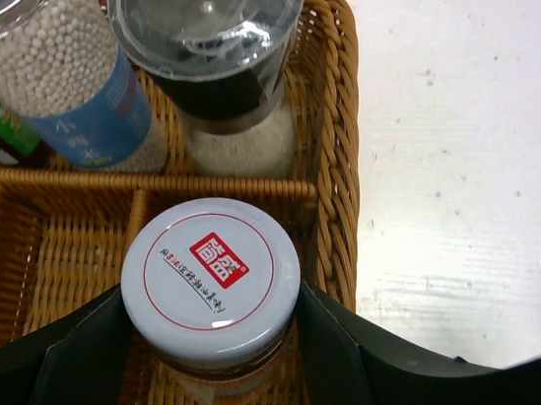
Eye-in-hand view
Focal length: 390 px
Prompt: how much to nudge the hand left or right for the grey lid seen at x=182, y=39
Response: 8 mm left

Prompt: Going 75 mm along the direction the fingers point: short of the grey lid seen at x=182, y=39 still? Write 1 for yes and 0 for no.
Response: 0

